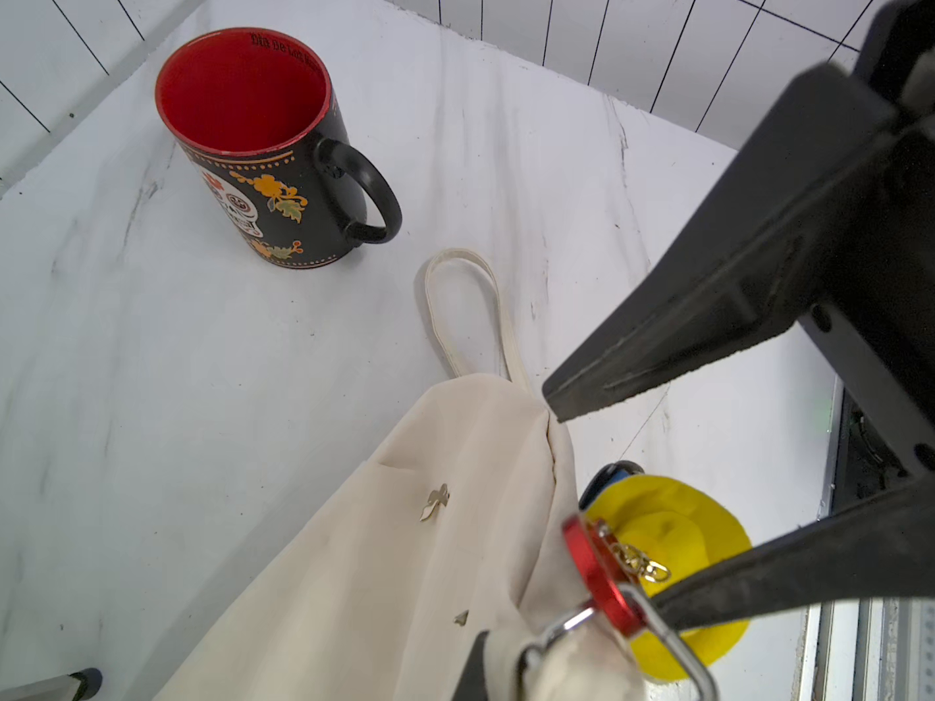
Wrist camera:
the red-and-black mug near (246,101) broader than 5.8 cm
yes
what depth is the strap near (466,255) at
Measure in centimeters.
approximately 37.6 cm
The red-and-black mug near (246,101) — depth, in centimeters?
approximately 31.0 cm
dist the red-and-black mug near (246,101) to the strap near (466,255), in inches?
approximately 7.1 in
